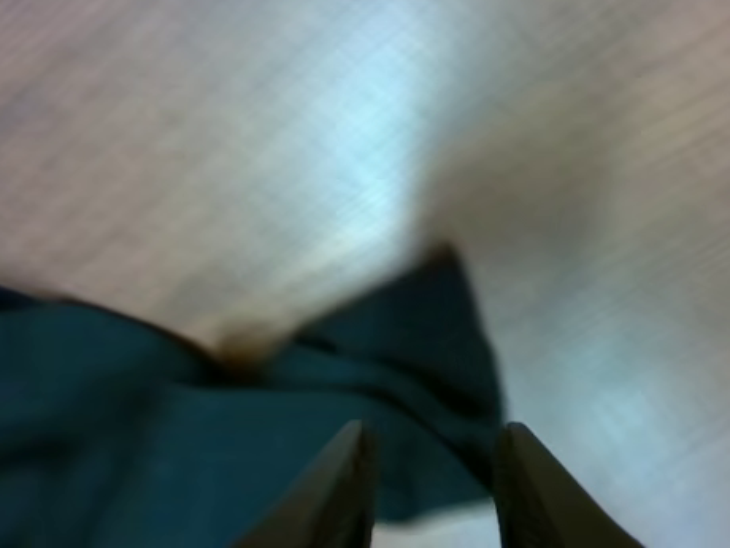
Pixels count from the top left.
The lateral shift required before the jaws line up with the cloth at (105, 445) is 15.7 cm left.
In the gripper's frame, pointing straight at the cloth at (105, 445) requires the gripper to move down.
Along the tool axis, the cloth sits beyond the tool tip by 11.2 cm.
